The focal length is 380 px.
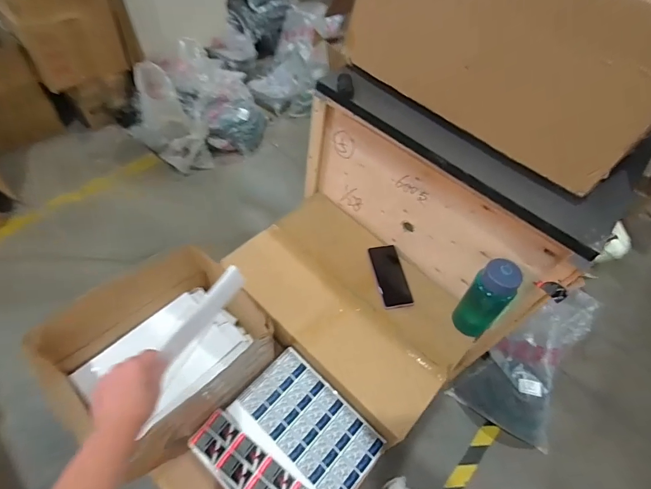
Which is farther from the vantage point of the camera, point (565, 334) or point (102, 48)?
point (102, 48)

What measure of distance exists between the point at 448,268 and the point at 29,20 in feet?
6.115

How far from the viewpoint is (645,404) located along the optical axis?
1.384m

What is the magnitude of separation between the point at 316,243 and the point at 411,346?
332 mm

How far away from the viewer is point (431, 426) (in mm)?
1258

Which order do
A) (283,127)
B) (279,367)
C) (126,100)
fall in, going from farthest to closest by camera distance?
(283,127), (126,100), (279,367)

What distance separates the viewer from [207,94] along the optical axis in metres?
1.863

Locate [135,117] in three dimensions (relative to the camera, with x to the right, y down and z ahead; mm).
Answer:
(-1006, -671, 2004)

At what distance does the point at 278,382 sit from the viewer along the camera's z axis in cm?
80.7

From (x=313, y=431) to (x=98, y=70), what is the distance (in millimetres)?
1857

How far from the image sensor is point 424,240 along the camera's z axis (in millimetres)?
904

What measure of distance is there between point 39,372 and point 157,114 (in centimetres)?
130.7

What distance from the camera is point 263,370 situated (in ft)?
2.675

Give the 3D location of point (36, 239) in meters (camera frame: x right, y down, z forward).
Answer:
(-1.281, -0.024, 1.677)

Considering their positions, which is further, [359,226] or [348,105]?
[359,226]

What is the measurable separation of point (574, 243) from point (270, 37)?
237.9 cm

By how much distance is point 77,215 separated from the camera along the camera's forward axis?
5.707 ft

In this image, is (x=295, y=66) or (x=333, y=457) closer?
(x=333, y=457)

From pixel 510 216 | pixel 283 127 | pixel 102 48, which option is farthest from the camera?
pixel 283 127

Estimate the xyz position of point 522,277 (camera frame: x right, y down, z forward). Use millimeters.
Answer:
(386, 65, 743)

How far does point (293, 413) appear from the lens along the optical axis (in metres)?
0.775

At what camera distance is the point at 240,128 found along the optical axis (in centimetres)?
191.0

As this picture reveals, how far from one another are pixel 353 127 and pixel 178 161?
1.230m
